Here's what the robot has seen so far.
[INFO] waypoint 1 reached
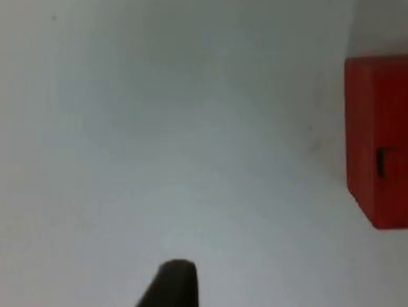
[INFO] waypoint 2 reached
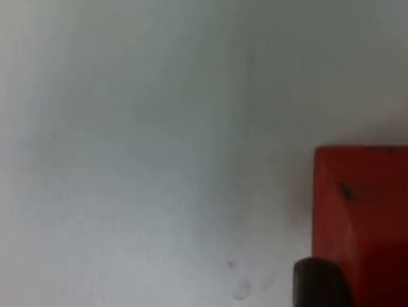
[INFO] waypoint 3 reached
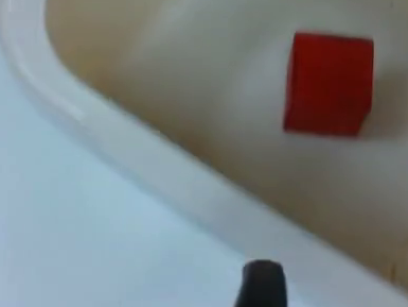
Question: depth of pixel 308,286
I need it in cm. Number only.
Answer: 26.5

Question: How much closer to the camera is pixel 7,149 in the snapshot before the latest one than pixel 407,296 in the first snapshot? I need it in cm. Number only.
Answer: 11.2

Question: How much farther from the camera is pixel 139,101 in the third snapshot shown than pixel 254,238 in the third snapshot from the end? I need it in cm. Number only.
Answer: 17.9

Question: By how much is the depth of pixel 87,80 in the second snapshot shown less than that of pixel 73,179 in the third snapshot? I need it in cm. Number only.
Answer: 28.1

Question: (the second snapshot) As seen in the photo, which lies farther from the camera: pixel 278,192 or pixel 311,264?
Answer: pixel 278,192

